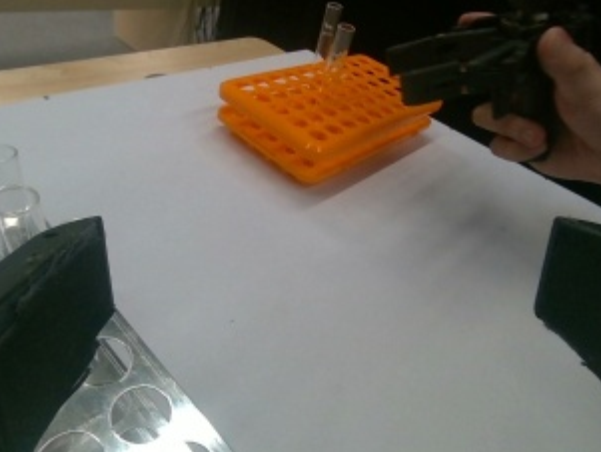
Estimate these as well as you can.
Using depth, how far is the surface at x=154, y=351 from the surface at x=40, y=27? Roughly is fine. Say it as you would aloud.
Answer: Two hundred thirty-two centimetres.
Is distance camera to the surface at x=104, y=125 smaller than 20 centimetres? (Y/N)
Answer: N.
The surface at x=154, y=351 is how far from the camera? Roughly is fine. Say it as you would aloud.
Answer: Twenty-three centimetres.
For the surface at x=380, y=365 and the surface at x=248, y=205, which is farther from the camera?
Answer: The surface at x=248, y=205.
